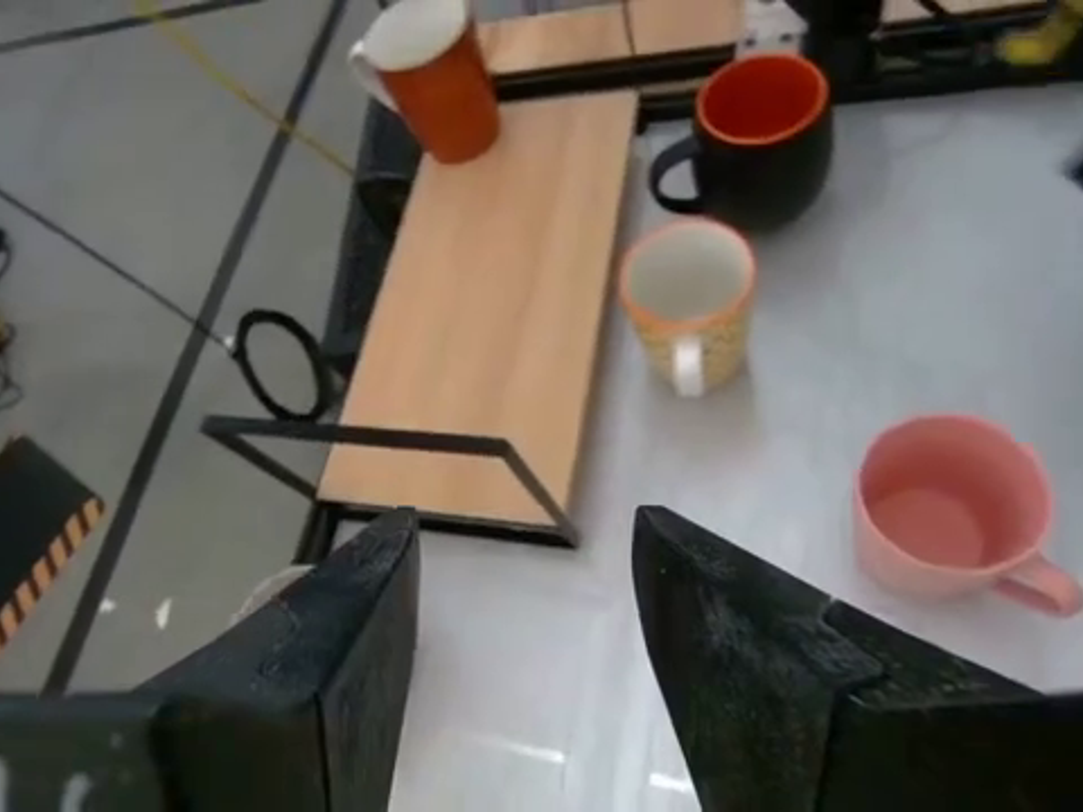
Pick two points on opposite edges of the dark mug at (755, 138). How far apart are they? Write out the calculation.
Actual size ≈ 9.9 cm
Opposite edges: (695, 122), (828, 158)
Size in the image = √((828 − 695)² + (158 − 122)²) = 138 px
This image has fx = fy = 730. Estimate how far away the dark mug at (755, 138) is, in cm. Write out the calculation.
Depth = focal length × actual size / size in the image = 730 × 9.9 / 138 = 52.4 cm
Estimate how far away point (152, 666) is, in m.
1.596
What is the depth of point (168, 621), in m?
1.636
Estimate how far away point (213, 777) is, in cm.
3.9
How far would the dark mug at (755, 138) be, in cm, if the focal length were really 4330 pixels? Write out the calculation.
Depth = focal length × actual size / size in the image = 4330 × 9.9 / 138 = 310.6 cm
